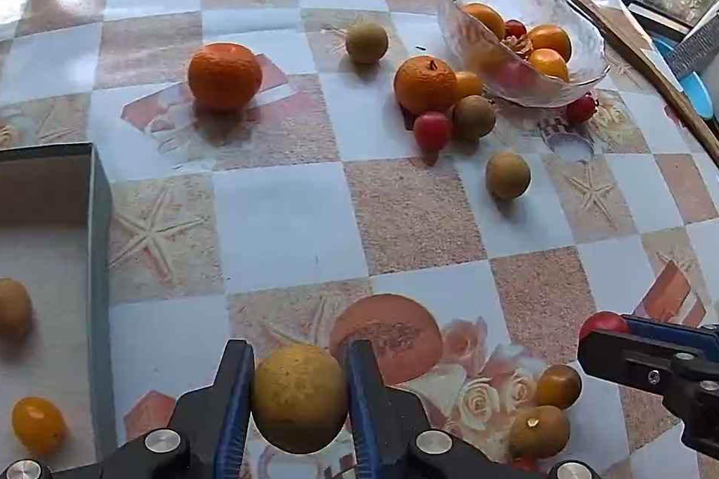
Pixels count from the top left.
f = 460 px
After flipping this image so left swaps with right, is the large dimpled orange mandarin at (222, 73) on the right or left?

right

With image rows numbered from the top starting at zero, is the row number of the tan-yellow round fruit at (297, 394) larger than that of the large dimpled orange mandarin at (222, 73)?

yes

If you walked around to the far side and faced the camera, would the large dimpled orange mandarin at (222, 73) be on your left or right relative to the long curved wooden stick at (609, 25)?

right

If I want a cropped picture showing the tan-yellow round fruit at (297, 394) without the long curved wooden stick at (609, 25), should I cut from the left or right side?

right

If you ran a tape measure from the lens to each object, which of the large dimpled orange mandarin at (222, 73) or the tan-yellow round fruit at (297, 394) would give the larger reading?

the large dimpled orange mandarin

